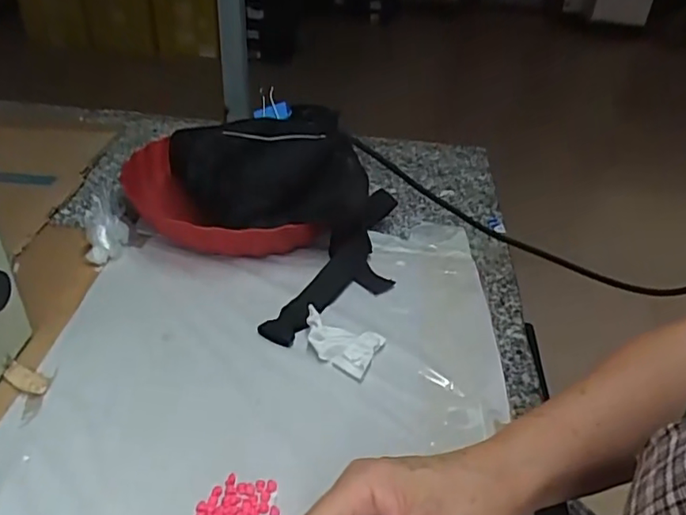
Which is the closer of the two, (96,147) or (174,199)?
(174,199)

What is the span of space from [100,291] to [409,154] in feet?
1.634

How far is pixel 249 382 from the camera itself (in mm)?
429

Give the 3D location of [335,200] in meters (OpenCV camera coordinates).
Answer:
(-0.008, -0.057, 0.556)

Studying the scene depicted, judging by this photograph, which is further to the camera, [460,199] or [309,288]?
[460,199]

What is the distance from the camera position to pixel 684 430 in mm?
263

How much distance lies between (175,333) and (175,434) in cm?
10.2

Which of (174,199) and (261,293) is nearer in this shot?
(261,293)

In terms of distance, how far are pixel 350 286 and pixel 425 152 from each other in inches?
15.19

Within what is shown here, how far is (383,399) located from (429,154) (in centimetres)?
50.1

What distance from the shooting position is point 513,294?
55.4cm

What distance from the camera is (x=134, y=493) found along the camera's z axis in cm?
35.1

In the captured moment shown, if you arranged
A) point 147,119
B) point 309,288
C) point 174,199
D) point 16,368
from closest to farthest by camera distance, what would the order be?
point 16,368 → point 309,288 → point 174,199 → point 147,119

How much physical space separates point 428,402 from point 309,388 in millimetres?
91

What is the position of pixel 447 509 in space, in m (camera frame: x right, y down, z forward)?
(0.050, 0.121, 0.266)

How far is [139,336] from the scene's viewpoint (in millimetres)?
460

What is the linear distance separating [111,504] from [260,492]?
90 mm

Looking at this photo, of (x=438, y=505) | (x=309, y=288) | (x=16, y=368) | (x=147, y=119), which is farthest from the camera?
(x=147, y=119)

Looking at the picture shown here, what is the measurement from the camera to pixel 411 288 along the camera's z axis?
1.757ft

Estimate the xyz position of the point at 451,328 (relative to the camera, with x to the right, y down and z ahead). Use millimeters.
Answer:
(96, 63, 492)

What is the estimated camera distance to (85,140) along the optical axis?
0.787 metres

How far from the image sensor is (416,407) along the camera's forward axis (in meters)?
0.417

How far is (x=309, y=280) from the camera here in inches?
20.74
